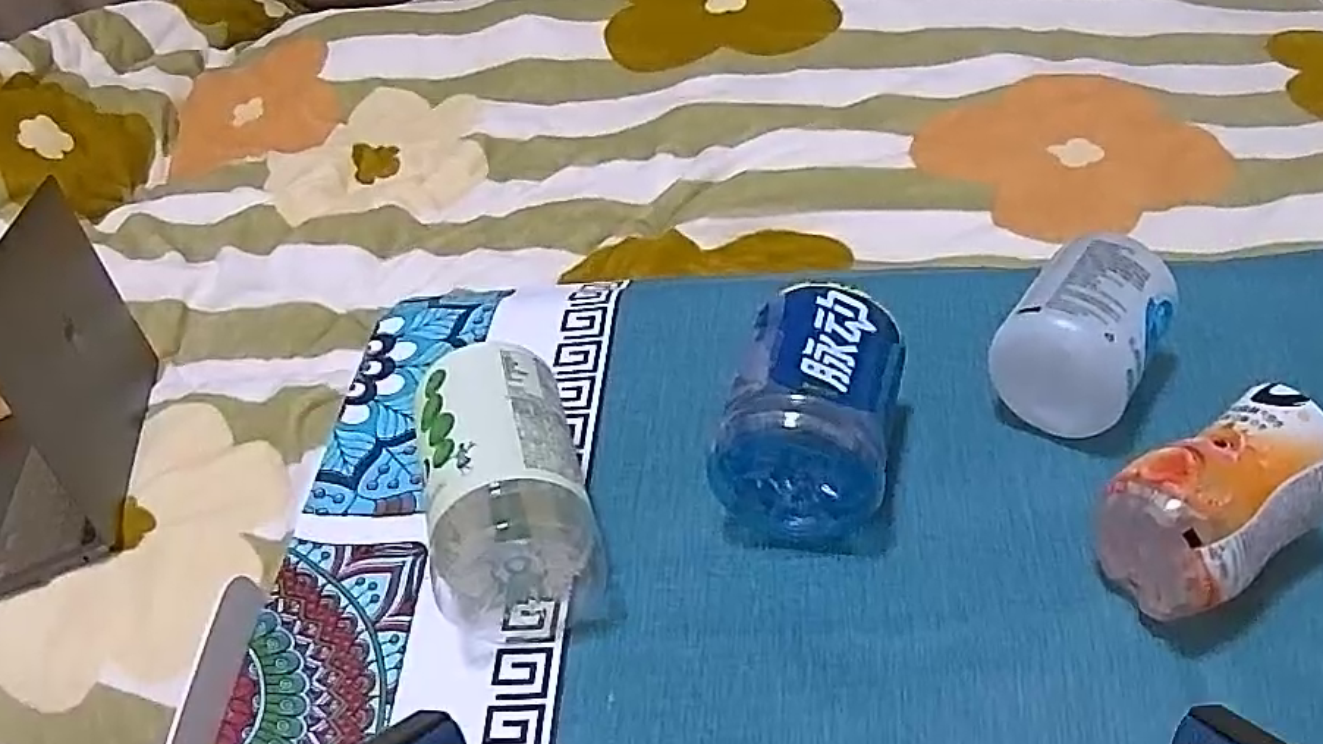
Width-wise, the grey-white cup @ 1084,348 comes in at 6cm.
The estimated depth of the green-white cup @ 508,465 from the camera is 37cm.
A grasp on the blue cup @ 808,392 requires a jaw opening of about 6cm.
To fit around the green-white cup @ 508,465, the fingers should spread 6cm.
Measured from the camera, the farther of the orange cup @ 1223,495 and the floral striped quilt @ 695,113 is the floral striped quilt.
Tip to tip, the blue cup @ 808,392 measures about 10cm.
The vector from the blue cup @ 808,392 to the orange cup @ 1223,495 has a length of 15cm.
